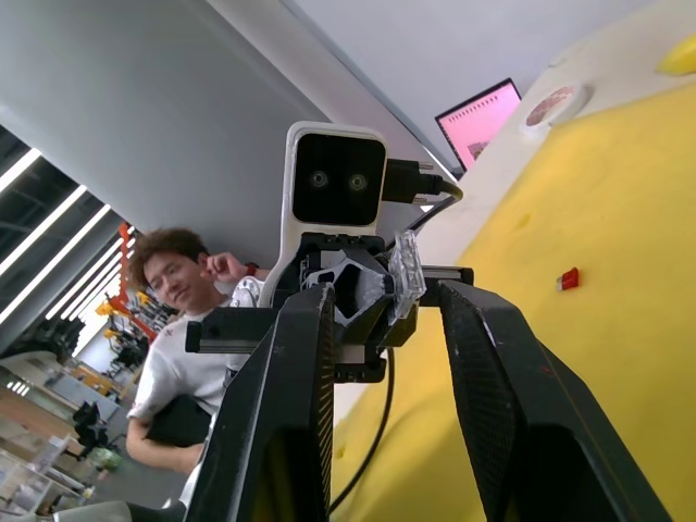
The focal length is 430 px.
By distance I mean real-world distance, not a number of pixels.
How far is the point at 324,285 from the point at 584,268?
320 mm

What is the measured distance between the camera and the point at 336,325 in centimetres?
13.1

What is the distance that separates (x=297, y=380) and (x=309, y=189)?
144 mm

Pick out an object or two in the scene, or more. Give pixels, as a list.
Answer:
- clear cover (407,273)

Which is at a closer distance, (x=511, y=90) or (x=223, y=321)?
(x=223, y=321)

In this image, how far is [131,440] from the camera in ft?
3.74

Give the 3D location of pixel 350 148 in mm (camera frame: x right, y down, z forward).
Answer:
(1, -48, 195)

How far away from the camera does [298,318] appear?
0.08 m

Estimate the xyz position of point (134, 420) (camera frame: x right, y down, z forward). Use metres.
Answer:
(-0.582, 0.453, 1.147)

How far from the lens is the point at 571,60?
71.9 cm

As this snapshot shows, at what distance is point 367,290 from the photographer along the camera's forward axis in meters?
0.11

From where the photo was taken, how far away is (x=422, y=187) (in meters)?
0.22

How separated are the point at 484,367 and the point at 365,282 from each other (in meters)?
0.04

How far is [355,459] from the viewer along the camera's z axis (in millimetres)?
409

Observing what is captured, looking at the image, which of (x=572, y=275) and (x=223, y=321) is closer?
(x=223, y=321)

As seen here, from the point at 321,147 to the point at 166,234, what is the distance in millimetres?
999

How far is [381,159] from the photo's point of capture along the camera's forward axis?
7.78 inches
